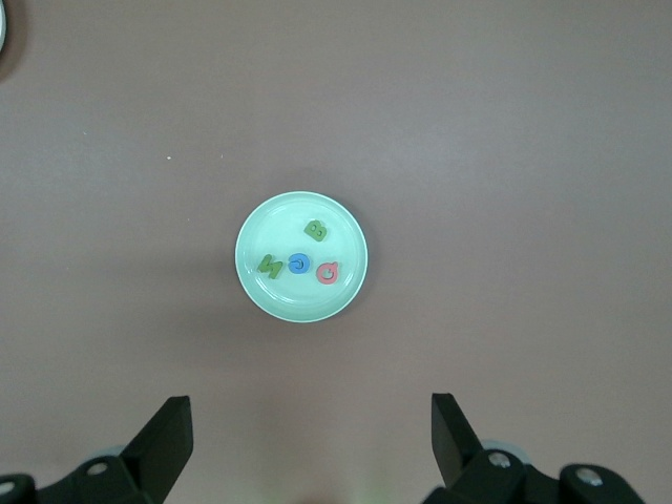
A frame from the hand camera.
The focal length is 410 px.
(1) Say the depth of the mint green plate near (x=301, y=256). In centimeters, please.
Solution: 62
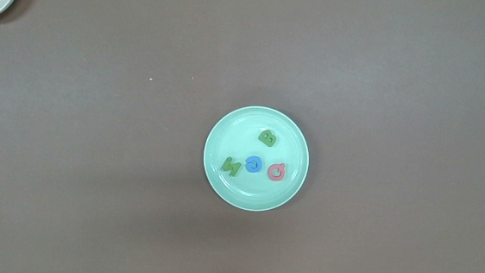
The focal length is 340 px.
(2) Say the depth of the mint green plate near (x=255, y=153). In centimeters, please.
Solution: 65
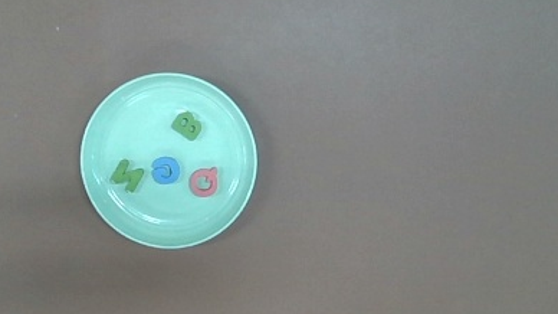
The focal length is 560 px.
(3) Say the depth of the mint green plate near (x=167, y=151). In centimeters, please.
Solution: 64
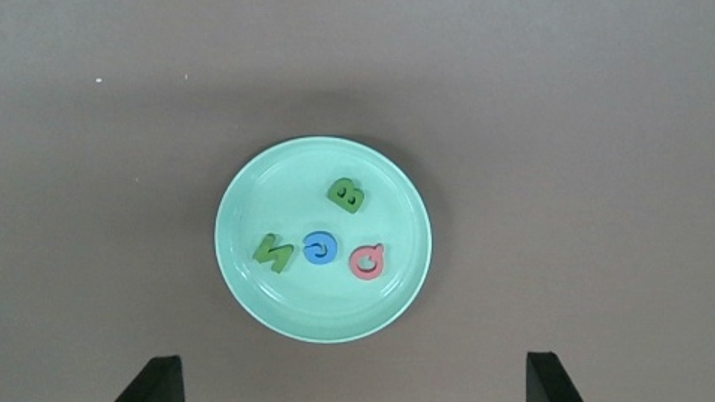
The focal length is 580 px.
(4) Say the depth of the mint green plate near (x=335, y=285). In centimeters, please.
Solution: 56
